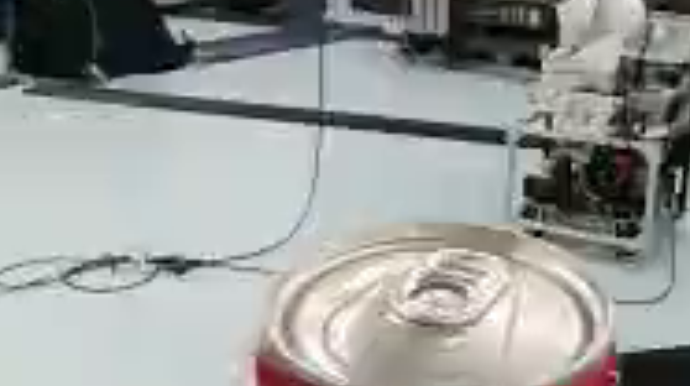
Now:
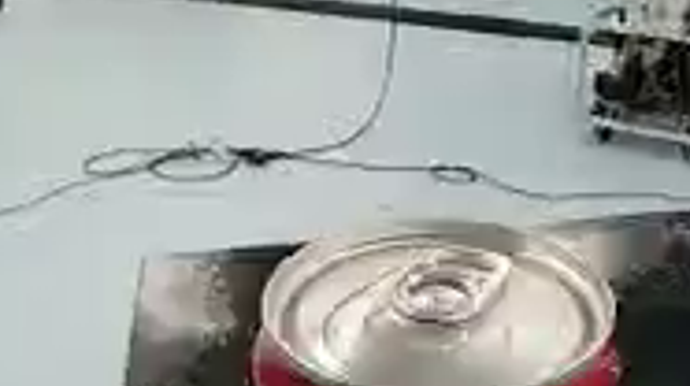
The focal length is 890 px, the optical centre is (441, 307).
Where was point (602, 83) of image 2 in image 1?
[532, 186]
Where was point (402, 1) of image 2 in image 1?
[331, 106]
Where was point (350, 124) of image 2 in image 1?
[275, 229]
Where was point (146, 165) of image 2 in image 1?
[59, 275]
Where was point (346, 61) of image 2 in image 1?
[274, 165]
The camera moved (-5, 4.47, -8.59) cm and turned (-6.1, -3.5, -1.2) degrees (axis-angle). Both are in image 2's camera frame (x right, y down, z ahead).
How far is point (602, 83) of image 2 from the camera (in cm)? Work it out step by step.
Same point in image 1: (532, 186)
Lens distortion: small
Corrected for the turn = (532, 186) rotated by (6.1, 3.5, 1.2) degrees = (593, 89)
Parallax in x = 593 - 602 = -9 px, too small to triangulate
Depth ≈ 314.5 cm
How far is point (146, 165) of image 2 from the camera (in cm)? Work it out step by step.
Same point in image 1: (59, 275)
Lens distortion: small
Corrected for the turn = (59, 275) rotated by (6.1, 3.5, 1.2) degrees = (120, 174)
Parallax in x = 120 - 146 = -26 px
Pixels from centre = 120 - 441 = -321 px
Depth = (focal length × move right - pixels from centre × move ahead) / parallax = (890 × (-5) - (-321) × (-8.59)) / (-26) = (-4450 - 2757.39) / (-26) = -7207.39 / (-26) = 277.2 cm
